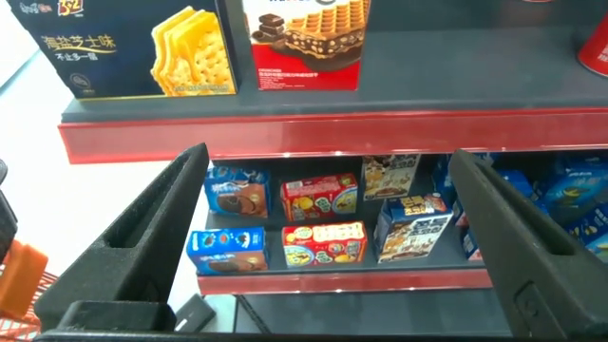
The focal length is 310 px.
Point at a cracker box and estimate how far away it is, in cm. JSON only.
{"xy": [324, 243], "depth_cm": 49.9}
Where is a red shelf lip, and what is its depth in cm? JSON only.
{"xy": [556, 128], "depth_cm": 26.2}
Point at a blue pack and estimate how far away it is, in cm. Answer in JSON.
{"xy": [224, 251], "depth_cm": 49.2}
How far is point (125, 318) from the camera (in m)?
0.063
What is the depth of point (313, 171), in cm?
61.2
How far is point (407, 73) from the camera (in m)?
0.280
